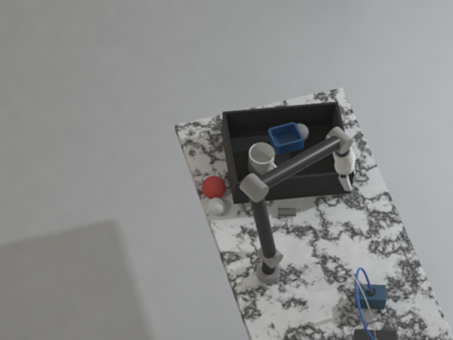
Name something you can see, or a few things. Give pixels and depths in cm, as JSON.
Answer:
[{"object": "mug", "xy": [261, 159], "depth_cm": 489.6}, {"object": "ball", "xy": [216, 206], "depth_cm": 472.2}]

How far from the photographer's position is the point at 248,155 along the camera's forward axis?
4.908 metres

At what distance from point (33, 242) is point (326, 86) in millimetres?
1412

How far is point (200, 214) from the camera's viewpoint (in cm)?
561.5

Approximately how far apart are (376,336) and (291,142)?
76.6cm

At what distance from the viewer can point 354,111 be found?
5937mm

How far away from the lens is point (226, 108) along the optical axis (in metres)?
5.919

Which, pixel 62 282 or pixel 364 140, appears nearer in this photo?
pixel 364 140

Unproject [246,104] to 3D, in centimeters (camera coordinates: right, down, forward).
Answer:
(8.4, -27.2, 593.6)

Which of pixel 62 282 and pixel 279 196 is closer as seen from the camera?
pixel 279 196

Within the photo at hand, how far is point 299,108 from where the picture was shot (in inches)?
192.64

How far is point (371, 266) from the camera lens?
15.340 feet

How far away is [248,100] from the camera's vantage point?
5.947m

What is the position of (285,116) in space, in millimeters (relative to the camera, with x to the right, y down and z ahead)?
(203, -184, 4922)

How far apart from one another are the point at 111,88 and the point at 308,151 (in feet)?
6.122

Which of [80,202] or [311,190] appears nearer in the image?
[311,190]

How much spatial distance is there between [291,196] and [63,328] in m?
1.084

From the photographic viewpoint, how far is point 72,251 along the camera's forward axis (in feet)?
18.023
